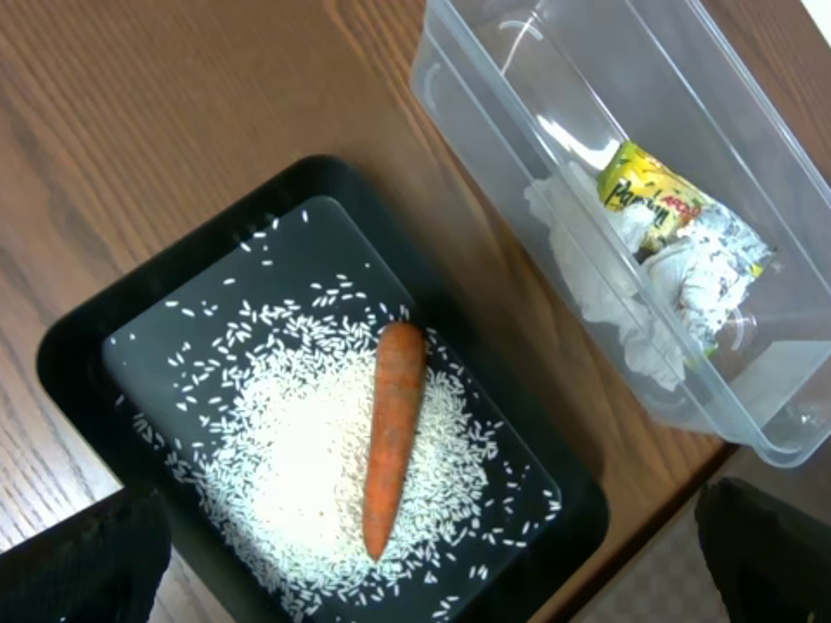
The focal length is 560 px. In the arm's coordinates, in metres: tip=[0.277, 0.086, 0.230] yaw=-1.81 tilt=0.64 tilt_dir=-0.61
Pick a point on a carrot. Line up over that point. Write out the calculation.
Carrot: at (400, 353)
Spot straight below the gripper: (317, 422)
Error right in the image ≈ 0.042 m
Error up in the image ≈ 0.039 m
Image right, in the arm's axes = (cos(yaw), sin(yaw)) = (cos(-1.81), sin(-1.81)) = (-0.237, -0.972)
Image up, in the arm's axes = (-sin(yaw), cos(yaw)) = (0.972, -0.237)
Move = error right · image right + error up · image up = 0.042 · (-0.237, -0.972) + 0.039 · (0.972, -0.237) = (0.028, -0.050) m
New position = tip + move = (0.277, 0.086) + (0.028, -0.050) = (0.305, 0.036) m
Distance to move = √(0.028² + (-0.050)²) = 0.057 m
Lined up to begin with (within 0.02 m)? 0.057 ≥ 0.02, so no
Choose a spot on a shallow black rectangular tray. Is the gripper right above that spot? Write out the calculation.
Shallow black rectangular tray: at (82, 386)
Spot straight below the gripper: (317, 422)
Error right in the image ≈ -0.121 m
Error up in the image ≈ 0.019 m
Image right, in the arm's axes = (cos(yaw), sin(yaw)) = (cos(-1.81), sin(-1.81)) = (-0.237, -0.972)
Image up, in the arm's axes = (-sin(yaw), cos(yaw)) = (0.972, -0.237)
Move = error right · image right + error up · image up = -0.121 · (-0.237, -0.972) + 0.019 · (0.972, -0.237) = (0.047, 0.113) m
New position = tip + move = (0.277, 0.086) + (0.047, 0.113) = (0.324, 0.199) m
Distance to move = √(0.047² + 0.113²) = 0.122 m
Lined up (within 0.02 m)? 0.122 ≥ 0.02, so no
